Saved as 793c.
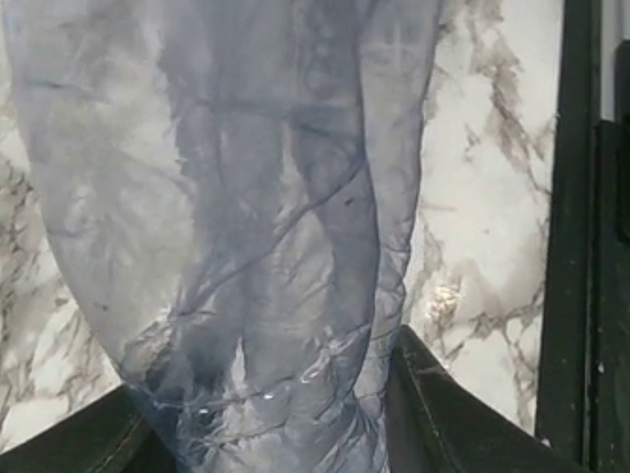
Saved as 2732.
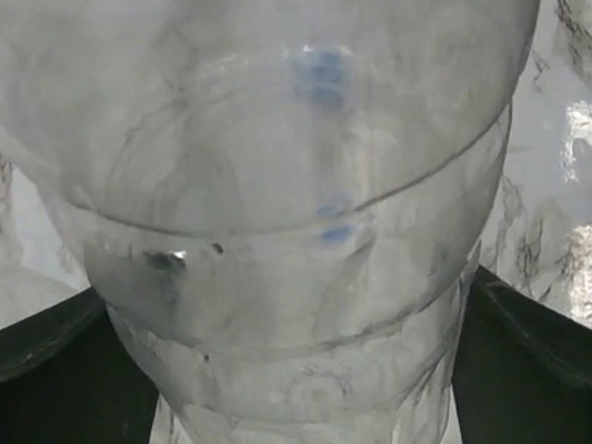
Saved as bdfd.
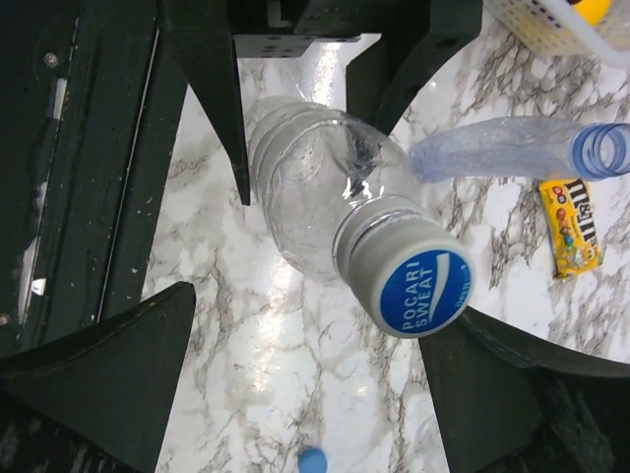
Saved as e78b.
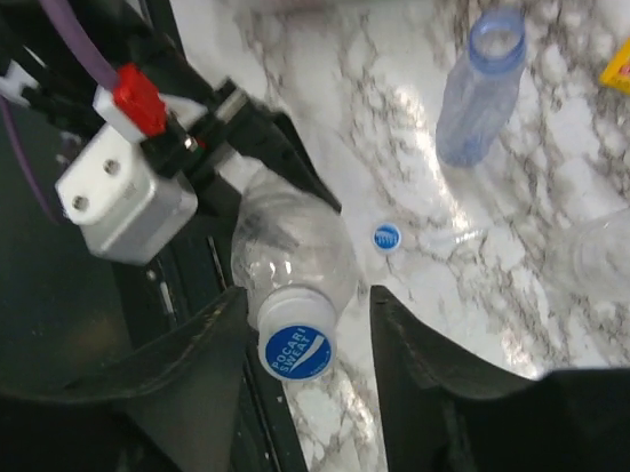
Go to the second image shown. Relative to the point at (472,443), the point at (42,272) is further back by 0.332 m.
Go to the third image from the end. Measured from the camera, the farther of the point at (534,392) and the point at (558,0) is the point at (558,0).
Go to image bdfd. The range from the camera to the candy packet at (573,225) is 0.439 m.
